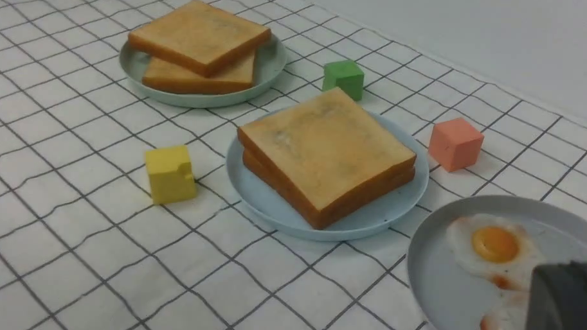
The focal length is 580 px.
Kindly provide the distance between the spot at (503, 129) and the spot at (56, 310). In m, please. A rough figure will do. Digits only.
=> 0.46
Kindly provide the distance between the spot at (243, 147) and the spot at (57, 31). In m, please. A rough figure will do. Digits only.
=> 0.34
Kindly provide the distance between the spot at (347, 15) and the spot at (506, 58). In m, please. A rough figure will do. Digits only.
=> 0.24
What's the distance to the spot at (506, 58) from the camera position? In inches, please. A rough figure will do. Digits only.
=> 26
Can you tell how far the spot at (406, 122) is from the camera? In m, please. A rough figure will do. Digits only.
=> 0.62
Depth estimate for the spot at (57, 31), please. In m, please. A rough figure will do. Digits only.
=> 0.75
